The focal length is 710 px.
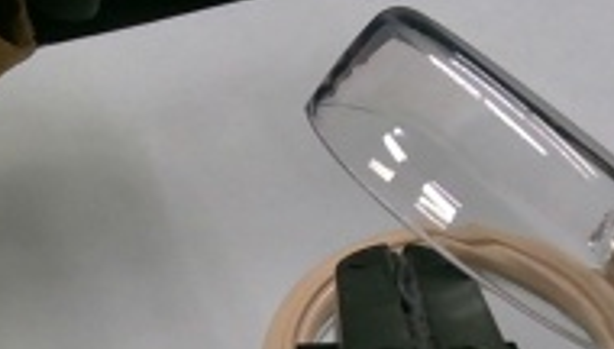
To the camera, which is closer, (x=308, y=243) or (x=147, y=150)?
(x=308, y=243)

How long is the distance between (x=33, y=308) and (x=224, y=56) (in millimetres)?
211

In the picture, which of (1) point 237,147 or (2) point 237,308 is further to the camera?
(1) point 237,147

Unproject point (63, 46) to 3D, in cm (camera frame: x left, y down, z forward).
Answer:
(15.5, -8.0, 46.8)

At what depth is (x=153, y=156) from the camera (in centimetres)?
36.5

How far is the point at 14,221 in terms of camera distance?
13.08 inches

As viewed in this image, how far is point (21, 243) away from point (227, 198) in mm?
94

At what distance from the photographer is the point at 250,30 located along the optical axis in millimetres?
470

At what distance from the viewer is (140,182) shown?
349 millimetres

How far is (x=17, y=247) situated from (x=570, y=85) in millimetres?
294

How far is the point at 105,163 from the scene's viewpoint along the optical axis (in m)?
0.364

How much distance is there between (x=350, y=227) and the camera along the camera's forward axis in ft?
1.015

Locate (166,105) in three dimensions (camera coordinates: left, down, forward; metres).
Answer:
(0.078, -0.038, 0.403)

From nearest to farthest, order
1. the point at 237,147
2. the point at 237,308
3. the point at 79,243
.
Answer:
the point at 237,308
the point at 79,243
the point at 237,147

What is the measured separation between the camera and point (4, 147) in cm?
38.2

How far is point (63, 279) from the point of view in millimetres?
298

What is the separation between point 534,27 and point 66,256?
30.8 cm

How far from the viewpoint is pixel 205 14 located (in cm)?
49.2

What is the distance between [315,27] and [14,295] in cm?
25.9

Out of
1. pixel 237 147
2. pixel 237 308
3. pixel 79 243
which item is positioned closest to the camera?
pixel 237 308

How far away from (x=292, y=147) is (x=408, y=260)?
259 millimetres

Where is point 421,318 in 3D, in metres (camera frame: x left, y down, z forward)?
(-0.014, 0.018, 0.085)
